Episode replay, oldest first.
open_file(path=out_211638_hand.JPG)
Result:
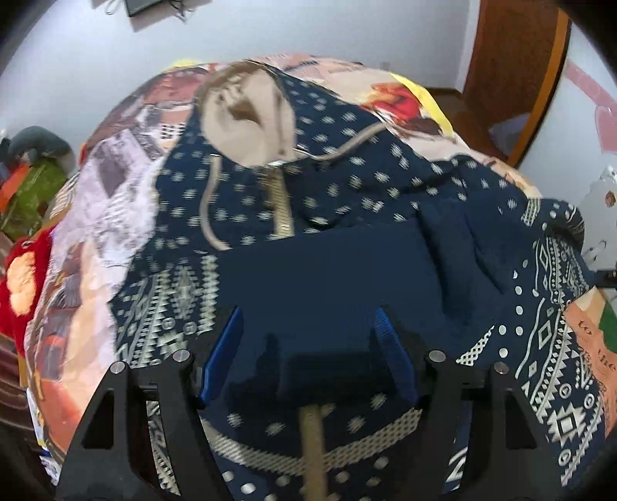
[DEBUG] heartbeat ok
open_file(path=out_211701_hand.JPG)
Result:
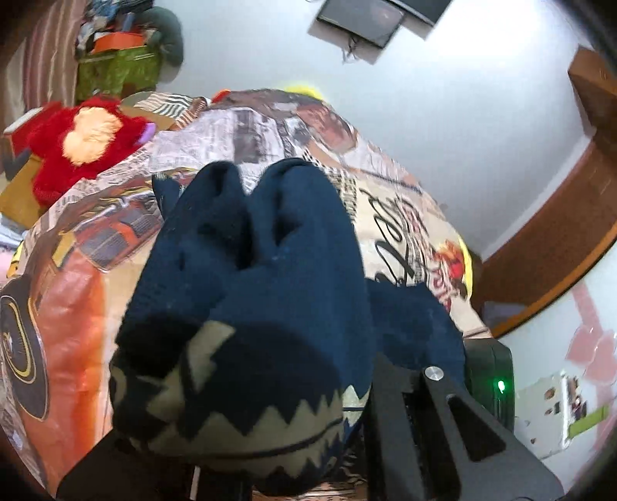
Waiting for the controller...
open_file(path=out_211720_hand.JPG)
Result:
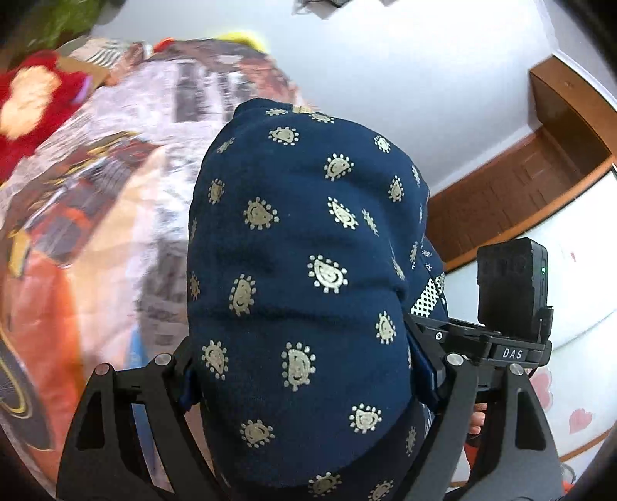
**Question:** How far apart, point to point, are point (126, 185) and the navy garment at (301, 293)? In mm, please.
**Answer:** 309 mm

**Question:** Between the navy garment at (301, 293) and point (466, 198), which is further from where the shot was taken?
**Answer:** Point (466, 198)

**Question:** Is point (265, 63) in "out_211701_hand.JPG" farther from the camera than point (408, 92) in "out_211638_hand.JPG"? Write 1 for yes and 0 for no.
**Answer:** 1

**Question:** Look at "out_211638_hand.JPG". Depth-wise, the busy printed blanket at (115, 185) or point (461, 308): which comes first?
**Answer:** Point (461, 308)

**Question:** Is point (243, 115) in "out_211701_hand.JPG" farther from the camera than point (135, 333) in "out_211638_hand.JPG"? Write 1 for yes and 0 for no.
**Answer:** 1

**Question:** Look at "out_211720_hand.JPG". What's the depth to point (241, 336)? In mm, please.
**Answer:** 70 mm

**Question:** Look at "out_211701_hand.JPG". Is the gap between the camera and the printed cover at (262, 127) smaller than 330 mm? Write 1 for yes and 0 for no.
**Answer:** 0

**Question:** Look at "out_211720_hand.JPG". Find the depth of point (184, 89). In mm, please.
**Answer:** 345 mm

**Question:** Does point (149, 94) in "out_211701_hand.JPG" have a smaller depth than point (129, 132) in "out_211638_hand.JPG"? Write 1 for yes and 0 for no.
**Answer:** 0

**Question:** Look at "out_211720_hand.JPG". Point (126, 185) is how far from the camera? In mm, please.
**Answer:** 240 mm

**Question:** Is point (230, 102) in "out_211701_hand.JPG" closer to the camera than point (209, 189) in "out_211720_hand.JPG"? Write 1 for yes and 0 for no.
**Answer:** 0

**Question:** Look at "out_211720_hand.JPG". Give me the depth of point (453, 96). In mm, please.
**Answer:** 1128 mm

